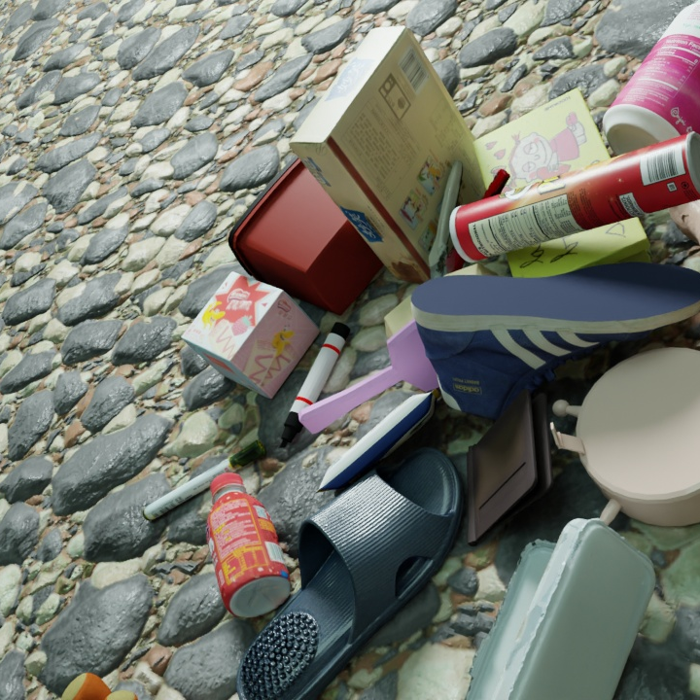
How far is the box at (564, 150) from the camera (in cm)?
83.7
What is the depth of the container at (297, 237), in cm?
99.0
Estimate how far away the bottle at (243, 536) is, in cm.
81.2
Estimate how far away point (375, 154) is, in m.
0.86
